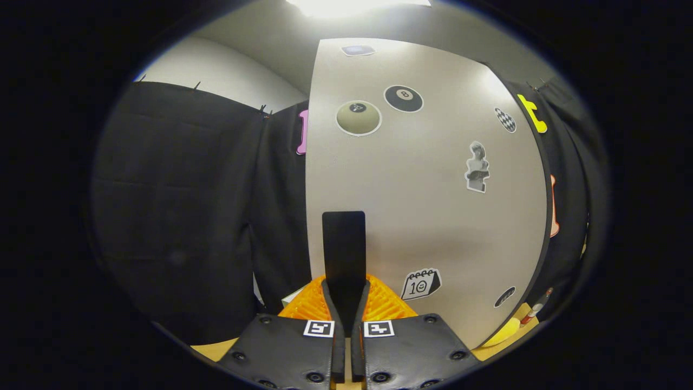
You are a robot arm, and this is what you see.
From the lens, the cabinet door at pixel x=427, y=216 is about 16.3 cm away.
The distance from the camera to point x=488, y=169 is 16.7 cm.
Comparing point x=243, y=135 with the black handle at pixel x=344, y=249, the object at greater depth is point x=243, y=135.
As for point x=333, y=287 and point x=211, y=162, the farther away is point x=211, y=162.
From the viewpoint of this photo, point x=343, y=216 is 12.8 cm away.
